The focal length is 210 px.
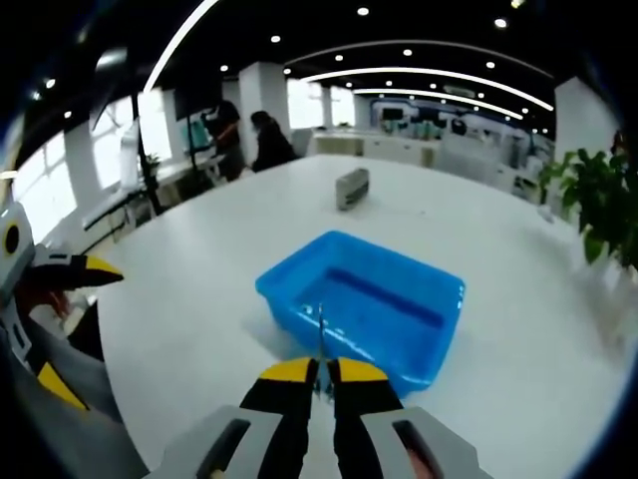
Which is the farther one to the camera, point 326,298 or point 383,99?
point 383,99

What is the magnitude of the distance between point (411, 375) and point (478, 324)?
144 millimetres

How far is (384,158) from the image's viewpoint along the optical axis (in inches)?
88.04

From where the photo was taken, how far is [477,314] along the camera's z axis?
198mm

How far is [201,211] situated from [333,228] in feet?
1.268

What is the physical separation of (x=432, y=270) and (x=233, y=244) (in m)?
0.313

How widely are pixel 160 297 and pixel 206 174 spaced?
1946mm

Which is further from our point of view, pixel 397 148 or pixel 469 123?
pixel 469 123

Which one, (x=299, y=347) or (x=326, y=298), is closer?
(x=299, y=347)

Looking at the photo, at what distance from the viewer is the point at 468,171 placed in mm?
1067

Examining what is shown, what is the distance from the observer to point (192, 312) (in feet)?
0.736

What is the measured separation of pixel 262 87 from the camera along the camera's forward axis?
247.9cm

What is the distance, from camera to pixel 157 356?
16.5 centimetres

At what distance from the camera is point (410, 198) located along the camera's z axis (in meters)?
0.498

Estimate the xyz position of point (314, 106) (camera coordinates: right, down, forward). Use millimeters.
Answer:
(-173, -3548, 4213)

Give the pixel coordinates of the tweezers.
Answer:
[321, 324]

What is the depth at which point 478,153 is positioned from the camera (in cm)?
97.8

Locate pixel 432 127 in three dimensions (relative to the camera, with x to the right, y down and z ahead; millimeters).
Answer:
(2460, -2803, 3619)

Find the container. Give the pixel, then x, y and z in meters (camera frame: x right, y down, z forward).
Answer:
[399,299], at (0.088, 0.053, 0.224)
